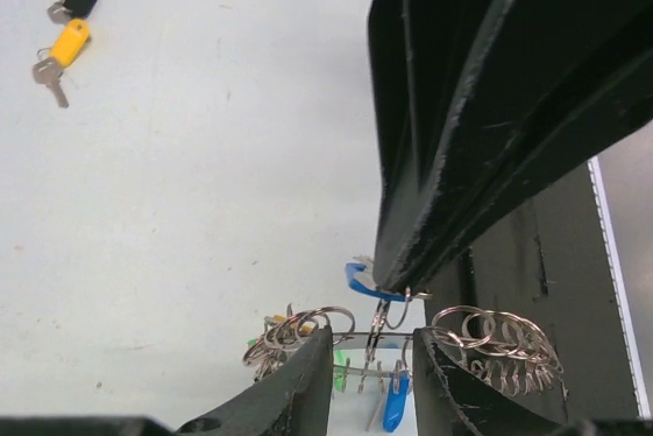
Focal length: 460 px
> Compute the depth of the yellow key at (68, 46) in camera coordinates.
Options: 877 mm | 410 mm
410 mm
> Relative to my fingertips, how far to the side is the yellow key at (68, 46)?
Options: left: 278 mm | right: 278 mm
left: 278 mm
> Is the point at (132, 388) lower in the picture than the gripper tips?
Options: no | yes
yes
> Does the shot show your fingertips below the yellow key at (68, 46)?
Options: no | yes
yes
